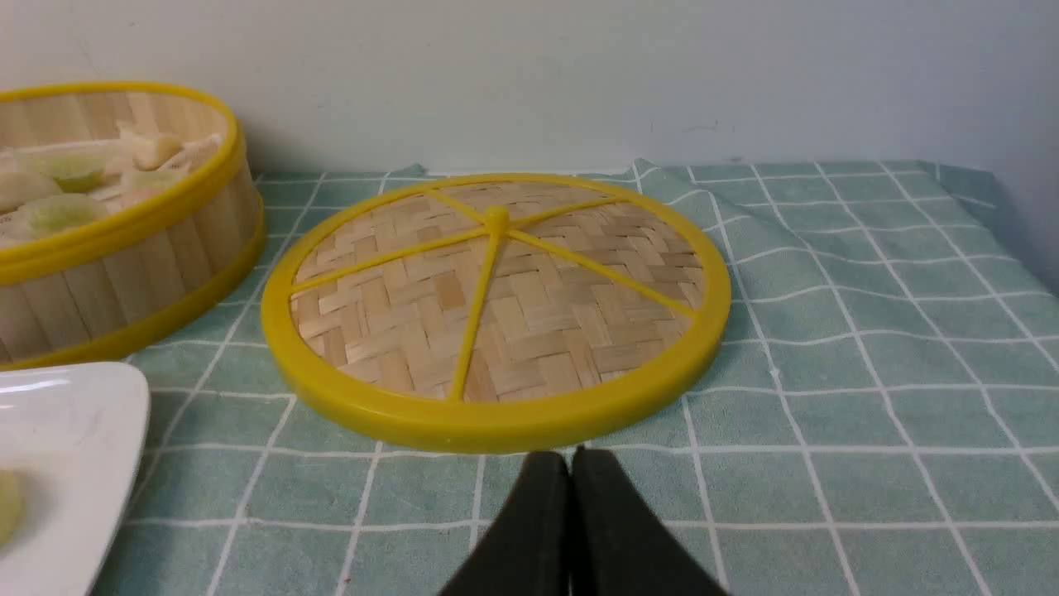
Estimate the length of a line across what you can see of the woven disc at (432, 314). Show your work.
Actual span ≈ 24.5 cm
Opposite edges: (264, 320), (727, 306)
Span in pixels = √((727 − 264)² + (320 − 306)²) = 463 px
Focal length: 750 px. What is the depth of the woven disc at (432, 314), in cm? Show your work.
Distance from the camera = focal length × actual span / span in pixels = 750 × 24.5 / 463 = 39.7 cm
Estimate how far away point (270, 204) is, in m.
0.54
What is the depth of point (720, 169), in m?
0.58
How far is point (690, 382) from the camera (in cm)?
36.6
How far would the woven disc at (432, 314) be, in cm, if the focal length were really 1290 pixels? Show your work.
Distance from the camera = focal length × actual span / span in pixels = 1290 × 24.5 / 463 = 68.3 cm
